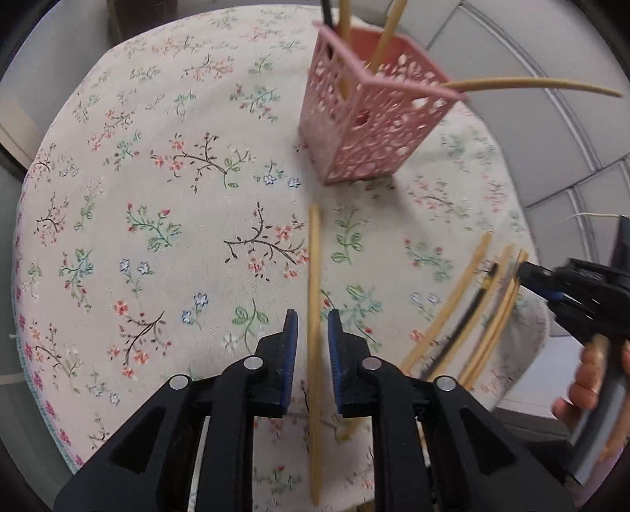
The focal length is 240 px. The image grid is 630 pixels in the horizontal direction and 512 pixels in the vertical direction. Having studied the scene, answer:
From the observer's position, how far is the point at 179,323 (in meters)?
0.135

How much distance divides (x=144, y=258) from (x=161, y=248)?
0.049 ft

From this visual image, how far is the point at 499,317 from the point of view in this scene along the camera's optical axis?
18.2cm

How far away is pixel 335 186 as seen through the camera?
0.181 m

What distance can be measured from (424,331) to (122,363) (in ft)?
0.747

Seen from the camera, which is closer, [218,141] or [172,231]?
[172,231]

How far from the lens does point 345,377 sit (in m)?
0.069

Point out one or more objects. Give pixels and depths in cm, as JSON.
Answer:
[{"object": "chopstick", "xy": [314, 276], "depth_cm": 16.2}, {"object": "pink basket", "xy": [366, 118], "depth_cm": 11.2}, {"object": "tabletop", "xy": [158, 197], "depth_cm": 14.8}]

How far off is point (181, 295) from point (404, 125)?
6.93 inches

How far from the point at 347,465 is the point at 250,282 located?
0.159 metres

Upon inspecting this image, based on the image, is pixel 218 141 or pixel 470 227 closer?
pixel 218 141

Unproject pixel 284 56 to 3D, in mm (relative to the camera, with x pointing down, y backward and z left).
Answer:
(-224, -199, 34)

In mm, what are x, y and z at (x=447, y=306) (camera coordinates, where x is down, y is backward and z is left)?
(41, -181, -112)

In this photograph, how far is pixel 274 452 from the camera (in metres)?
0.128

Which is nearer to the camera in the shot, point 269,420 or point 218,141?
point 269,420

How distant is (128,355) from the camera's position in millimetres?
119

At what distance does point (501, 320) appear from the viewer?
7.22 inches

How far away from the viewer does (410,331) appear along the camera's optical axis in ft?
0.557
